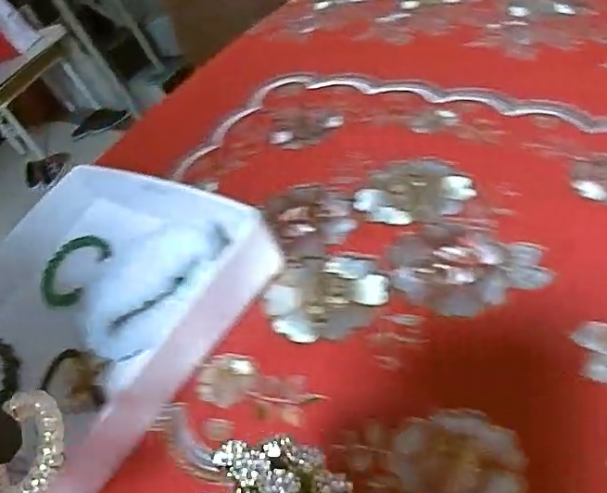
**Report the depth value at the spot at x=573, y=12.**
15.2in or so.

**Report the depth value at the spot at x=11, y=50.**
95.7in or so.

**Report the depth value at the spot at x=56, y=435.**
6.8in or so.

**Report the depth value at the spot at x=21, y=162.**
108.7in or so.

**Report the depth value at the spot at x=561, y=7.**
15.5in or so.

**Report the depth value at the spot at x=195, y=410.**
9.8in or so.

